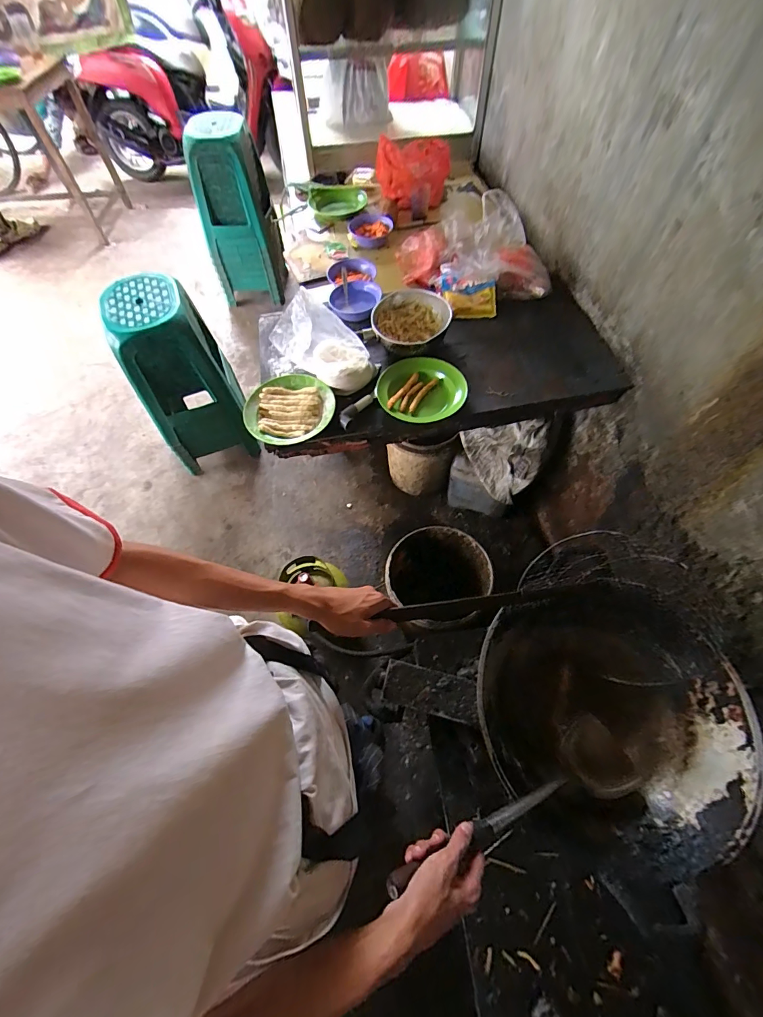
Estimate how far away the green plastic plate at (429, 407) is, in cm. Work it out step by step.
Endpoints: (374, 390), (468, 390)
Physical size ≈ 22.8 cm
Size in pixels = 468 - 374 = 94 px
Focal length ≈ 400 px
Depth = focal length * physical size / size in pixels = 400 * 22.8 / 94 = 97.0 cm
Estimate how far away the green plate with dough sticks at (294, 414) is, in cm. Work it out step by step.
Endpoints: (243, 409), (335, 409)
Physical size ≈ 22.3 cm
Size in pixels = 335 - 243 = 92 px
Depth = focal length * physical size / size in pixels = 400 * 22.3 / 92 = 97.0 cm
